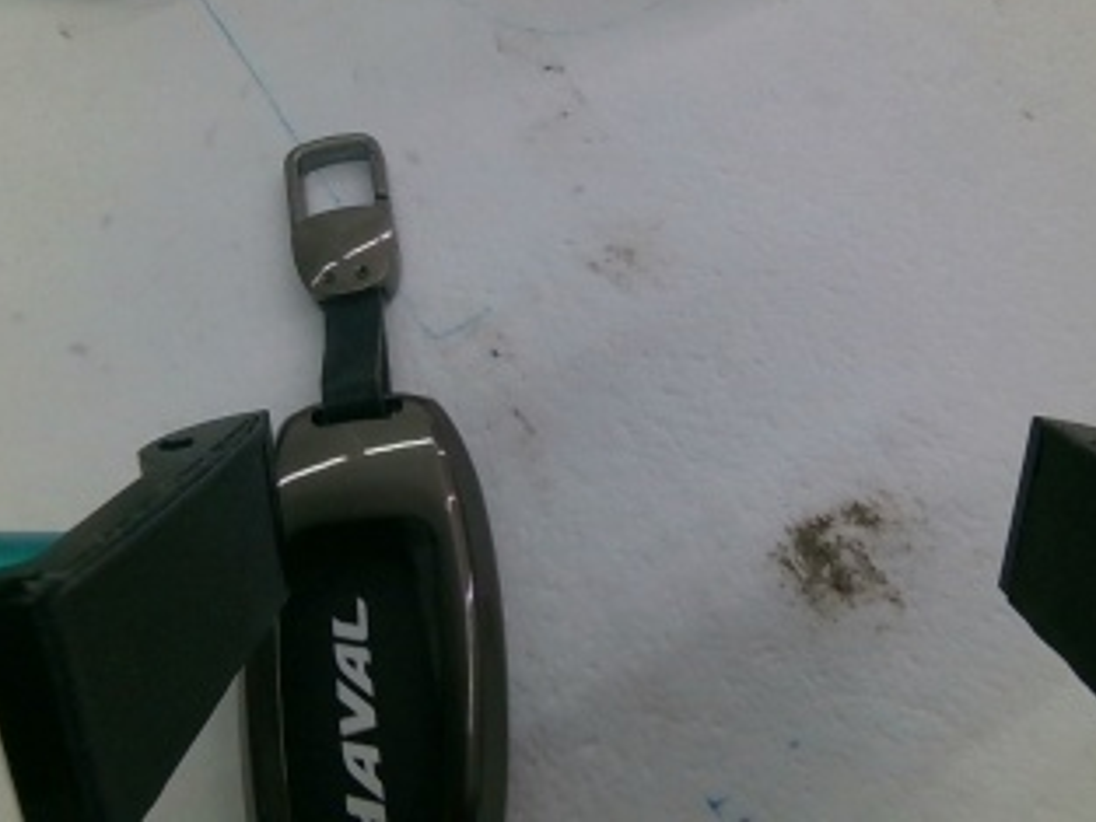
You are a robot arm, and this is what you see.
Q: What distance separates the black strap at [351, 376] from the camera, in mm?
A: It's 138mm away.
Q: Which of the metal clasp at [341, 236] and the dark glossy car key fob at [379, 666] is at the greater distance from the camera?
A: The metal clasp.
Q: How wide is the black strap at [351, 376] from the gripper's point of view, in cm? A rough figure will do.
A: The black strap at [351, 376]: about 1cm.
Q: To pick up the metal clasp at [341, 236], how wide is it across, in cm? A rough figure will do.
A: Best guess: 2cm.
